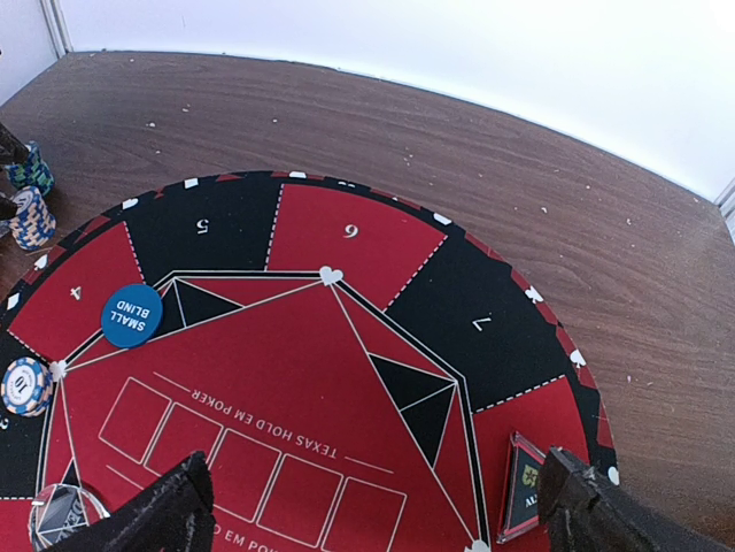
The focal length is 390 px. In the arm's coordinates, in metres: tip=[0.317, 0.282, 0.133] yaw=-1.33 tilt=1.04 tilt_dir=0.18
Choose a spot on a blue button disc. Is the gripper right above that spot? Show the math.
Blue button disc: at (133, 311)
Where the gripper would land: (358, 500)
Offset right in the image ~ -0.155 m
Offset up in the image ~ 0.105 m
Image right, in the arm's axes = (cos(yaw), sin(yaw)) = (cos(-1.33), sin(-1.33)) = (0.238, -0.971)
Image up, in the arm's axes = (-sin(yaw), cos(yaw)) = (0.971, 0.238)
Move = offset right * image right + offset up * image up = -0.155 * (0.238, -0.971) + 0.105 * (0.971, 0.238) = (0.065, 0.175) m
Goal = tip + move = (0.317, 0.282) + (0.065, 0.175) = (0.382, 0.457) m
Length of the move = sqrt(0.065**2 + 0.175**2) = 0.187 m
Lined up (within 0.02 m)? 0.187 >= 0.02, so no
